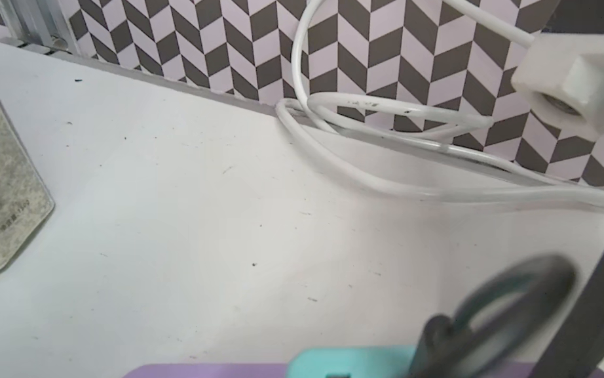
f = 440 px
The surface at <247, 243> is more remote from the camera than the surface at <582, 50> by 89 mm.
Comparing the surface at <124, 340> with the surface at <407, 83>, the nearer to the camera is the surface at <124, 340>.
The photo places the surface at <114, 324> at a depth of 194 mm.
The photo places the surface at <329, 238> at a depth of 223 mm.
